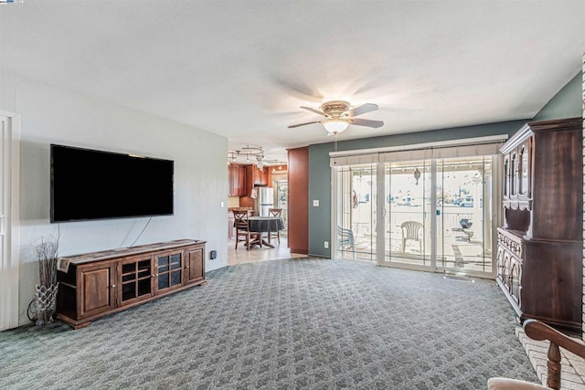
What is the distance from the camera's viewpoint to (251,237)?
7.99m

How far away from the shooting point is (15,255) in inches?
112

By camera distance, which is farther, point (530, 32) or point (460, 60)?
point (460, 60)

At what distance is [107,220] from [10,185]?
37.8 inches

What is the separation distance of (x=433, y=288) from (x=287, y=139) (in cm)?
369

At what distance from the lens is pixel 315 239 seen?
6297mm

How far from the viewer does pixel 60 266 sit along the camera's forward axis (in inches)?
116

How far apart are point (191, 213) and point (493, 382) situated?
4.37 metres

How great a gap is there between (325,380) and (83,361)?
1.91 metres

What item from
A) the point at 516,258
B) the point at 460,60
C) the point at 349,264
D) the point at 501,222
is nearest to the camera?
the point at 460,60

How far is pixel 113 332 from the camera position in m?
2.74

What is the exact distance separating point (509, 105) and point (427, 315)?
114 inches

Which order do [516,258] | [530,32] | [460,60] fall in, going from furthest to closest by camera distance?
[516,258] > [460,60] > [530,32]

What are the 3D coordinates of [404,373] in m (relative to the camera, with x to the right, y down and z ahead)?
(0.83, 1.32, 2.11)

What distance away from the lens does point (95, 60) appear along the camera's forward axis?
8.29ft

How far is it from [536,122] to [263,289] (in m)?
3.67

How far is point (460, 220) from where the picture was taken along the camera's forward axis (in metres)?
4.87

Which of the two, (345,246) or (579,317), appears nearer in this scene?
(579,317)

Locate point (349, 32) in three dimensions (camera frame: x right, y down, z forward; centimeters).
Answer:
(42, -118, 207)

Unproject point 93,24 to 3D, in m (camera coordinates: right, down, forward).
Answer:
(-1.39, -1.20, 1.99)

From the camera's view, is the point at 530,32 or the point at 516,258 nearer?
the point at 530,32

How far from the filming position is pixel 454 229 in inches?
193

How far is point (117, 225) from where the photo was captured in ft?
12.1
